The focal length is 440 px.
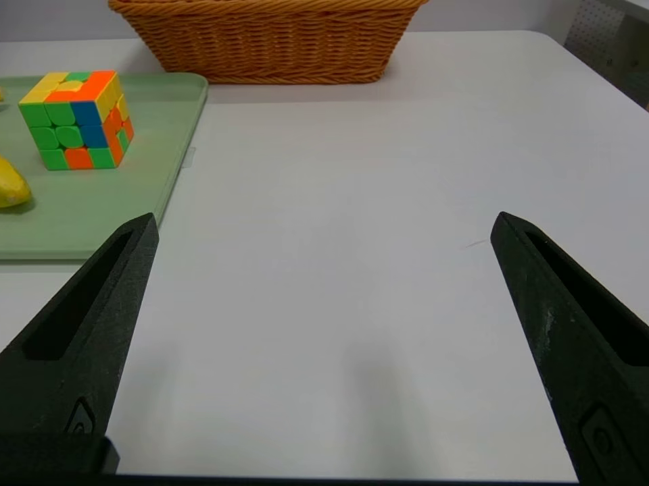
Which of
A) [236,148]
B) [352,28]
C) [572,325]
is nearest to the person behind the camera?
[572,325]

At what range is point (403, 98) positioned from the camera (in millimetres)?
431

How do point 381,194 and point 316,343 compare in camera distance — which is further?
point 381,194

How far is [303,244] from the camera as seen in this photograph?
0.27 m

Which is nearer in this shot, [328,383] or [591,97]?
[328,383]

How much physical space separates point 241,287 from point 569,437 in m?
0.18

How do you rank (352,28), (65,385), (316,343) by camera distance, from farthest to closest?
(352,28)
(316,343)
(65,385)

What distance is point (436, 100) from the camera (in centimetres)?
42.6

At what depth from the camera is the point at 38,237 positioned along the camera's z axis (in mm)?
263

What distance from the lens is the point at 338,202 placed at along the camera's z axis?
0.30 metres

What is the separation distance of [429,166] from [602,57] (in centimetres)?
83.1

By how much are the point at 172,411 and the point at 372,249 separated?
0.14m

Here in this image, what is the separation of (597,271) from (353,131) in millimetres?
207

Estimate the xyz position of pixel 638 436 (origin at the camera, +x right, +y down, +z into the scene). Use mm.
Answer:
(46, 29, 68)

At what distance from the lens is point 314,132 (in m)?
0.38

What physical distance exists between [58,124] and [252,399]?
0.792 ft

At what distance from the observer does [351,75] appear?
17.72 inches

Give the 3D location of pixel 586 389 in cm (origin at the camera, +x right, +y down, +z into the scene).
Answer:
(4.6, 2.6, 8.0)

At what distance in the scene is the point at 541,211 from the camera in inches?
11.82

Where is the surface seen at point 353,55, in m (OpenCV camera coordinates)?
(0.027, -0.182, 0.430)

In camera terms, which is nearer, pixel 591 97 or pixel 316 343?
pixel 316 343

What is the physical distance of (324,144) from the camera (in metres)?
0.36

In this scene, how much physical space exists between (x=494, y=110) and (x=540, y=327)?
14.25 inches
